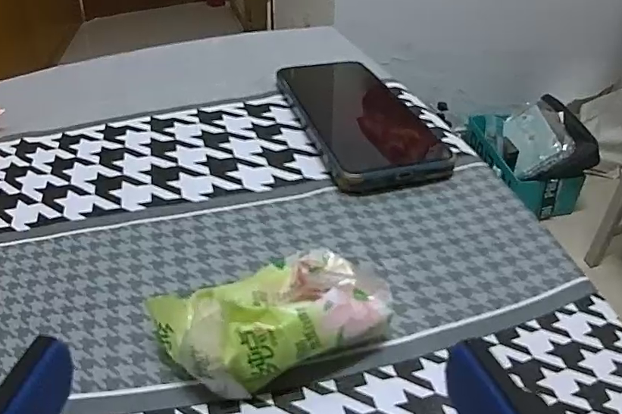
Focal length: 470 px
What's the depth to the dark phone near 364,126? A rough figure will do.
about 29 centimeters
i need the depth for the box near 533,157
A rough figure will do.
about 128 centimeters
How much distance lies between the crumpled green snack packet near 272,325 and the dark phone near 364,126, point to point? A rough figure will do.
about 18 centimeters
